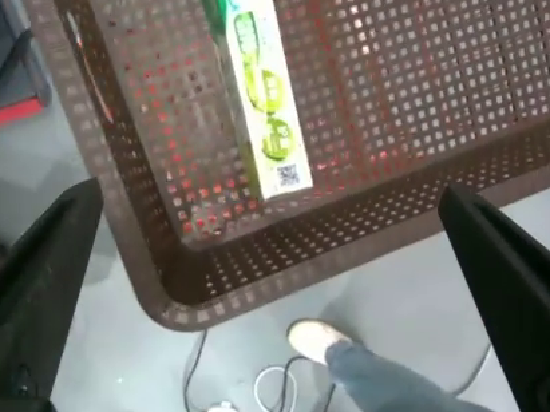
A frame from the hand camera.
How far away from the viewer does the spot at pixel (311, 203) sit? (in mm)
Around 377 mm
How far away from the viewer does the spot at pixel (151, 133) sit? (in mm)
Around 341 mm
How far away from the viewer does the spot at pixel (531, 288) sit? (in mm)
Around 87 mm
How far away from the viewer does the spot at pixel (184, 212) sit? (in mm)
Around 353 mm
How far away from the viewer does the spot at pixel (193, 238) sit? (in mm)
Around 354 mm
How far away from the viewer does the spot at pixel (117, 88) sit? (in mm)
Around 321 mm
